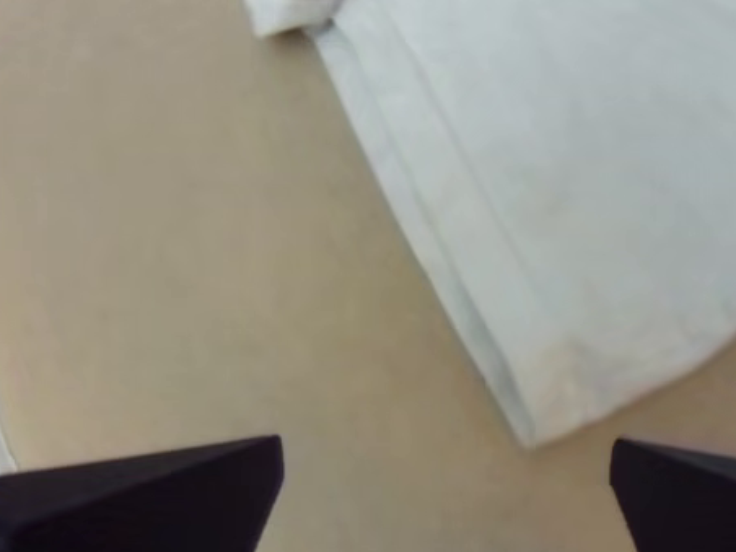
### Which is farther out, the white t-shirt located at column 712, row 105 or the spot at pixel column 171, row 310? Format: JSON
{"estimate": "spot at pixel column 171, row 310"}

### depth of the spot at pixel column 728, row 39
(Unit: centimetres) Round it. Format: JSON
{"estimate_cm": 17}

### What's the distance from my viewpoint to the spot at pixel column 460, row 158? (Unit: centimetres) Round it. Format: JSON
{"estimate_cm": 20}

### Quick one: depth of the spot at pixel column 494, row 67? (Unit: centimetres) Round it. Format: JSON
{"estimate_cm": 20}

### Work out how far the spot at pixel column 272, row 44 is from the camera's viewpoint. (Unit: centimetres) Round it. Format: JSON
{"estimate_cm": 23}

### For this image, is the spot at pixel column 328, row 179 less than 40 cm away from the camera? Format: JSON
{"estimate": true}

